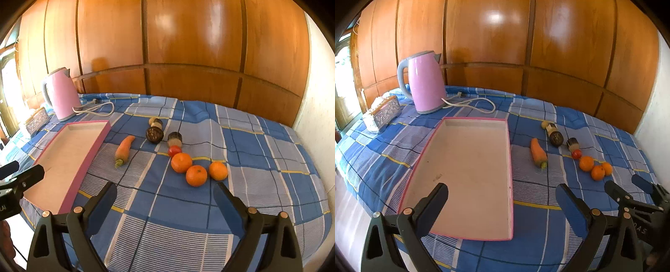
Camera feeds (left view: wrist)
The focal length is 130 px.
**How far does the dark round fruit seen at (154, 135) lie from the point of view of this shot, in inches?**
12.4 inches

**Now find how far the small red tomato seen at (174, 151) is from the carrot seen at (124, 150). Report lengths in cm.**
11.0 centimetres

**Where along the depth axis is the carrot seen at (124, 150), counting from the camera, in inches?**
10.8 inches

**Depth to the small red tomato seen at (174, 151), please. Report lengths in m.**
0.278 metres

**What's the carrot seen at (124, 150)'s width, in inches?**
1.2 inches

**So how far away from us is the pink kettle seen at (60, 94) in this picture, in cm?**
38.8 centimetres

